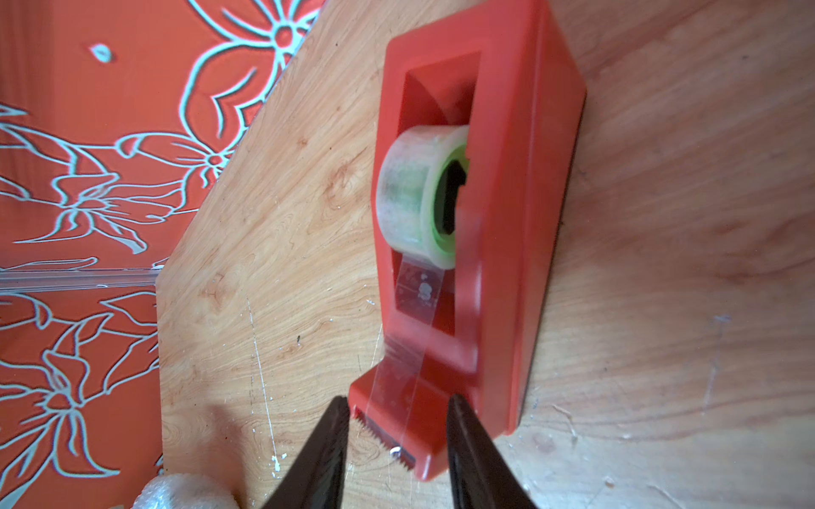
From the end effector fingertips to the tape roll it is 67 mm.
